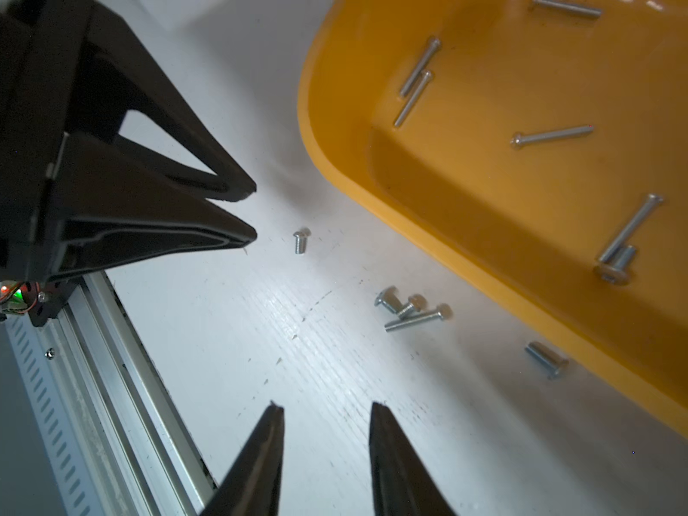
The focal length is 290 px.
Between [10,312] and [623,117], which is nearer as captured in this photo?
[623,117]

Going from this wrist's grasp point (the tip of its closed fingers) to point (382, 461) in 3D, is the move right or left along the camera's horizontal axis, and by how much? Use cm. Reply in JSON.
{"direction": "right", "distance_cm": 1.9}

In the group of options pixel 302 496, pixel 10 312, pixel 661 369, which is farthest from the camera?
pixel 10 312

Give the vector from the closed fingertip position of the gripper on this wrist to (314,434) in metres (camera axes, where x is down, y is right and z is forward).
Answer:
(0.049, -0.010, 0.079)

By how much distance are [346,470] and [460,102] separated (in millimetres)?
204

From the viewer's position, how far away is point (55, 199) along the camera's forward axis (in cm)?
7.2

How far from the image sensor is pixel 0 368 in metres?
0.27

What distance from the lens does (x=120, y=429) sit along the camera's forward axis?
0.725ft

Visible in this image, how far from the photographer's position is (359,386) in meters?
0.17

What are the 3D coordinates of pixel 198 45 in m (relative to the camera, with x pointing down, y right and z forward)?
(-0.170, -0.125, 0.237)

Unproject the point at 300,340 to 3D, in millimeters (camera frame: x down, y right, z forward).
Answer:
(49, -28, 183)

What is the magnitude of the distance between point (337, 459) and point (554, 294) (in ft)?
0.46

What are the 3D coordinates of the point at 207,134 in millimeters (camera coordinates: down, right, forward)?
(-43, -51, 103)

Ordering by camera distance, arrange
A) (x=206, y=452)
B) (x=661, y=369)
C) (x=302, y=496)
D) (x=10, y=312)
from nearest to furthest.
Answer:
1. (x=661, y=369)
2. (x=302, y=496)
3. (x=206, y=452)
4. (x=10, y=312)

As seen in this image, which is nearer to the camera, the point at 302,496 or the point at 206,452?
the point at 302,496

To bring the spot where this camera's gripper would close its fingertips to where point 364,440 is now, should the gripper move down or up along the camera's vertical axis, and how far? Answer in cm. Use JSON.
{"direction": "down", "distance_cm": 4.6}

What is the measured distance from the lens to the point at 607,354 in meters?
0.09

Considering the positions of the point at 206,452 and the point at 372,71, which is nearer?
the point at 372,71

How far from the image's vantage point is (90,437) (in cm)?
22.5

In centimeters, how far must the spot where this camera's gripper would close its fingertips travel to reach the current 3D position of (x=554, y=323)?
7.7

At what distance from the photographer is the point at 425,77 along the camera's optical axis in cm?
17.1

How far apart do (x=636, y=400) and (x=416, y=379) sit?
88mm

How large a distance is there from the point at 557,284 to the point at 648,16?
0.12 meters

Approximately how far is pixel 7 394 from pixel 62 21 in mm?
380

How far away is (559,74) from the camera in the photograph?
0.509ft

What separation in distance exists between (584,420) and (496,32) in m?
0.19

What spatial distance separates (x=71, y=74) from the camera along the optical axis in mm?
72
